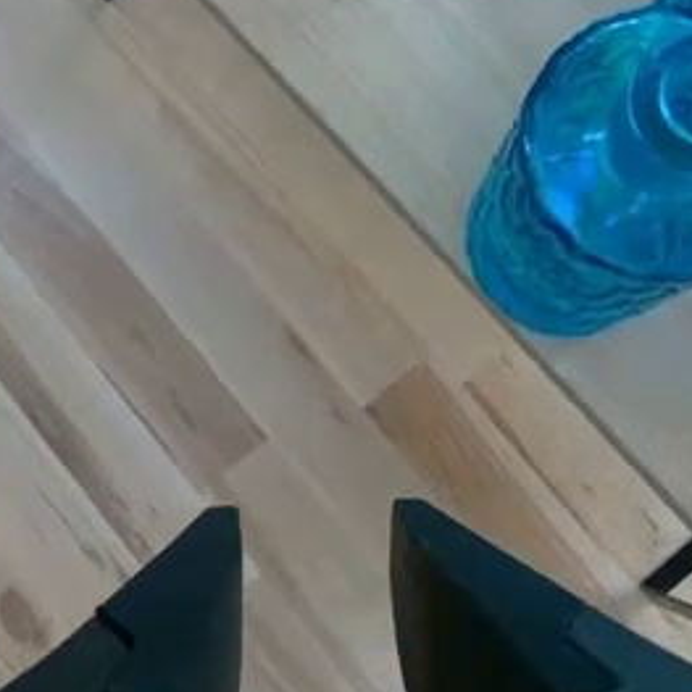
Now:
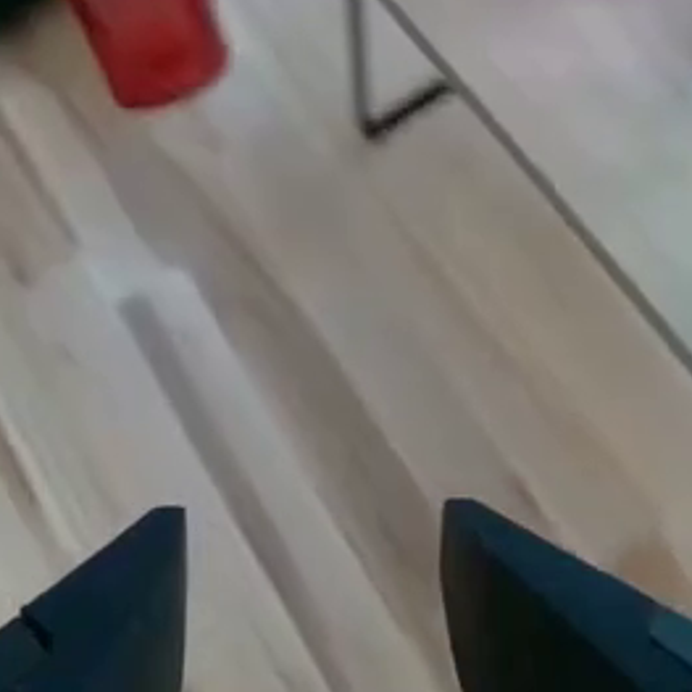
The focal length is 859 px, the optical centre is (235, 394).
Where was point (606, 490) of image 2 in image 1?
[372, 323]
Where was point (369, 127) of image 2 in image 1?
out of view
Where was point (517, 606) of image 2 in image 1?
on the gripper
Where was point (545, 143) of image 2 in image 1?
out of view
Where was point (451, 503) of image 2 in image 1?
on the gripper
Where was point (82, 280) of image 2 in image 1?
out of view
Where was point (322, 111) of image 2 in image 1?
out of view
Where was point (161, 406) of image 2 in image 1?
out of view
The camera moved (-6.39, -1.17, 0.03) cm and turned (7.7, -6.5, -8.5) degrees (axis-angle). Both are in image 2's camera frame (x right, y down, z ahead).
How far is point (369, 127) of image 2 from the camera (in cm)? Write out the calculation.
In image 1: out of view, so can't triangulate
Depth ≈ 47.9 cm
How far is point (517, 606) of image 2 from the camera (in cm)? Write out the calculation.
In image 1: it moves with the camera, so can't triangulate
Depth ≈ 8.1 cm
